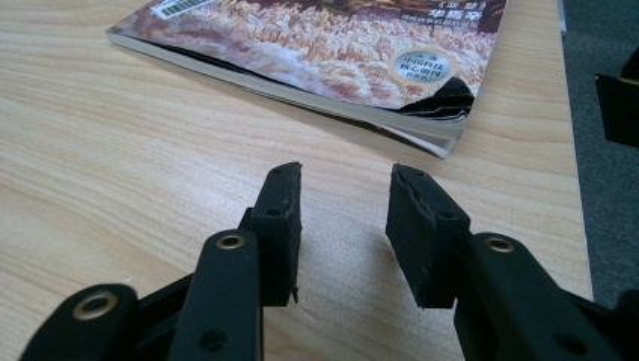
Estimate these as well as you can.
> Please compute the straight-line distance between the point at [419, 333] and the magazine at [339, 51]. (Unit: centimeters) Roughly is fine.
Estimated: 12 centimeters.
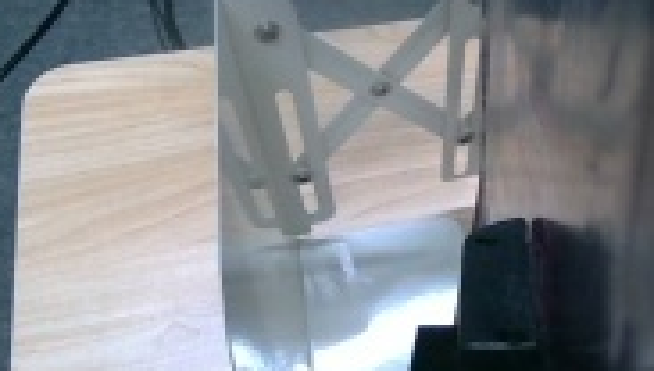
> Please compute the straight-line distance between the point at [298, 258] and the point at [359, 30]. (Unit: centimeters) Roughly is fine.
Estimated: 16 centimeters.
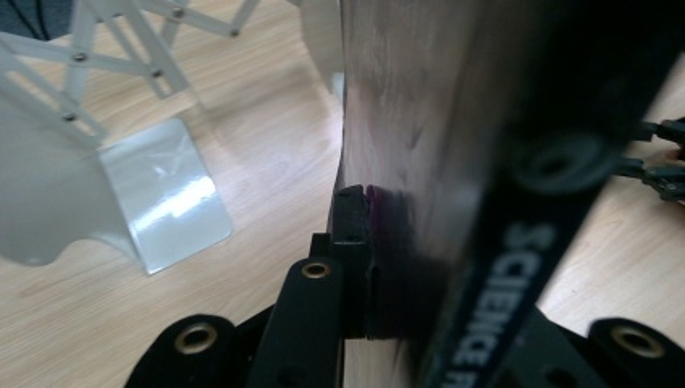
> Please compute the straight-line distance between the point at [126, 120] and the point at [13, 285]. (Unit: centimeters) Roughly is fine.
Estimated: 17 centimeters.
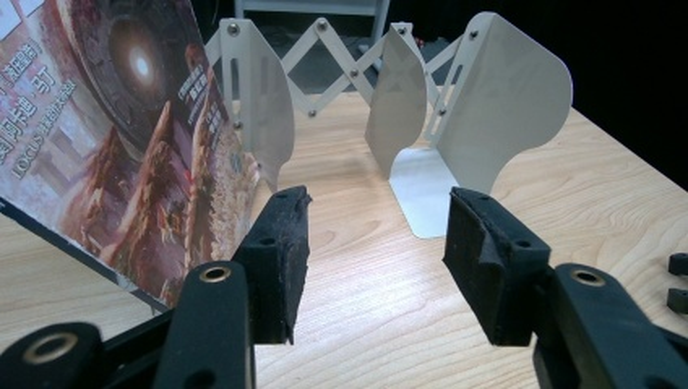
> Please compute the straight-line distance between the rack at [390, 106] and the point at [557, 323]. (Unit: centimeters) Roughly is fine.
Estimated: 30 centimeters.
